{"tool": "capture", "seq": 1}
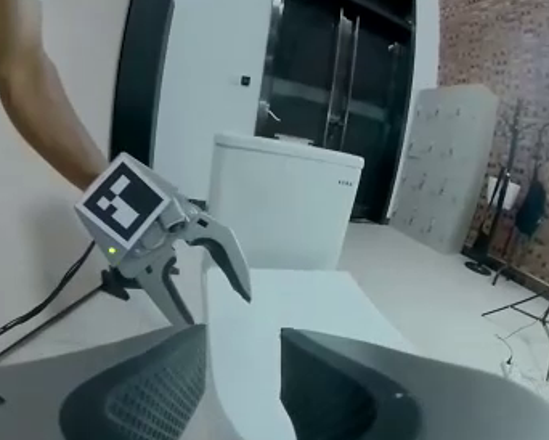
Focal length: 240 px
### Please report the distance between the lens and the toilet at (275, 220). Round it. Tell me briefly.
Depth: 0.5 meters.

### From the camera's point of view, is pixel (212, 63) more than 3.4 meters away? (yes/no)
No.

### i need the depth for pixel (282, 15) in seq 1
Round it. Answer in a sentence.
I'd say 2.1 meters.

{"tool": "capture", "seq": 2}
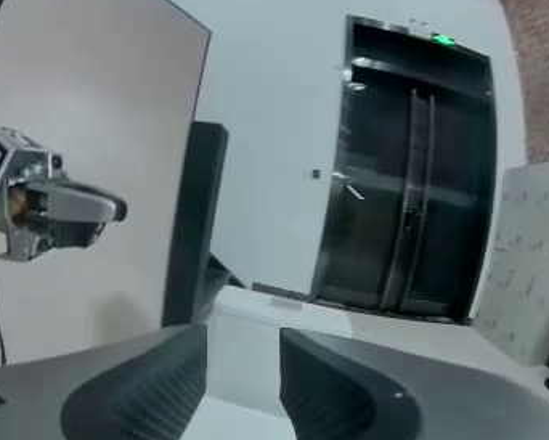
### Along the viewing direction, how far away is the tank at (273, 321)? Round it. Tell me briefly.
0.6 meters.

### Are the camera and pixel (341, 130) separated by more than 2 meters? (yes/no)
Yes.

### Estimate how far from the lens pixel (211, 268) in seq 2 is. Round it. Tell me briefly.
Roughly 2.5 meters from the viewpoint.

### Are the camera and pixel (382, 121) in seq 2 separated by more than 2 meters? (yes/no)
Yes.

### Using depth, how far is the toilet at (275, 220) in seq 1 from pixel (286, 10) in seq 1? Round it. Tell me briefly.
2.7 meters or so.

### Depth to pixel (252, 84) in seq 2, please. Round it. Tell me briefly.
Roughly 2.4 meters from the viewpoint.

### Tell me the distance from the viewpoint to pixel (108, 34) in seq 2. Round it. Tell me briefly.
0.6 meters.

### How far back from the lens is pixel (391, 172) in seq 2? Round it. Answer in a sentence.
That's 2.5 meters.

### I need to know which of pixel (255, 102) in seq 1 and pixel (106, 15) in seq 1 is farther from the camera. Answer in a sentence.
Pixel (255, 102) in seq 1, it's more distant.

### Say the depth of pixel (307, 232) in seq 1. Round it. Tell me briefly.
Roughly 0.6 meters.

